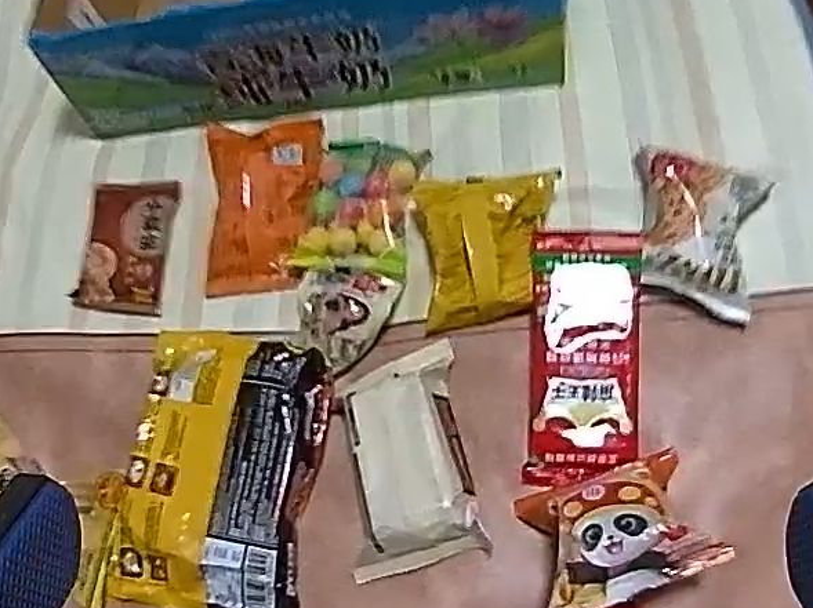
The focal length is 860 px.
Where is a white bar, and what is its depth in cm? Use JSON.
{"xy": [413, 466], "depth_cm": 41.4}
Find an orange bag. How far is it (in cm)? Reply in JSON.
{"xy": [260, 224], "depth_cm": 50.8}
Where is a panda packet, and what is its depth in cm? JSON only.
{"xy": [610, 541], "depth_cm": 35.3}
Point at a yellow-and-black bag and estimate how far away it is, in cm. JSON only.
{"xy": [225, 473], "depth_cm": 42.8}
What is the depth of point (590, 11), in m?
0.553
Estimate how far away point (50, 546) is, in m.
0.113
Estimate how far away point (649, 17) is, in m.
0.539
